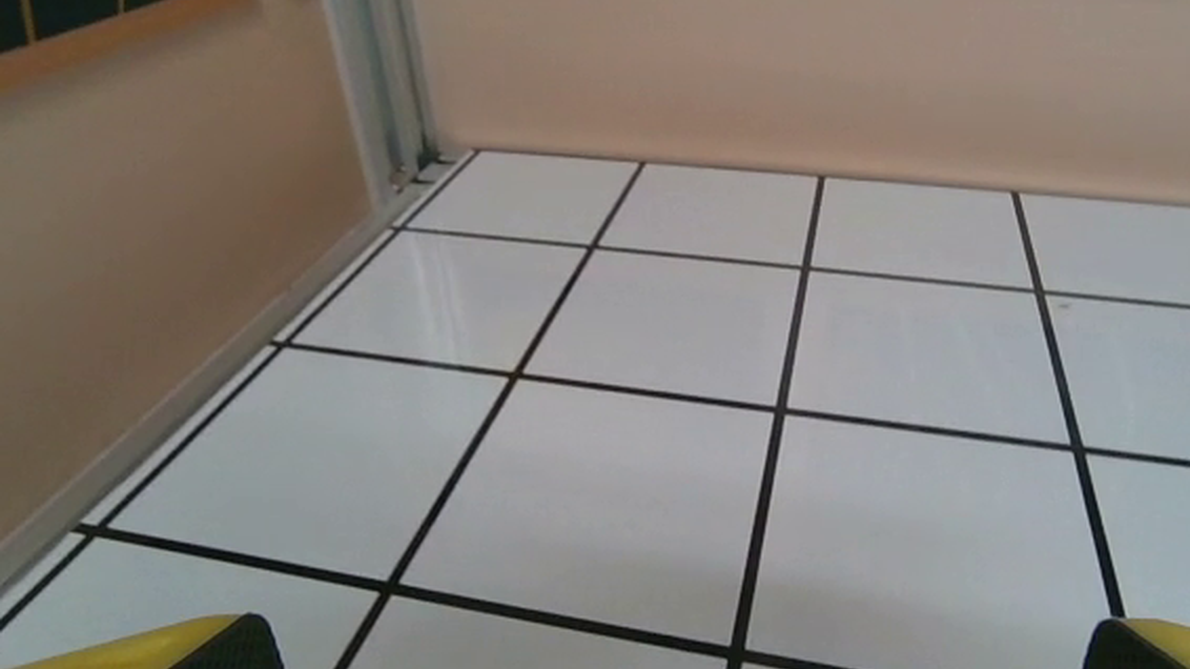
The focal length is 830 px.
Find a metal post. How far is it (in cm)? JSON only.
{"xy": [375, 15], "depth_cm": 47.7}
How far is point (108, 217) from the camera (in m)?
0.334
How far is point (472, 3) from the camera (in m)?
0.485
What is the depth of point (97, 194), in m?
0.330
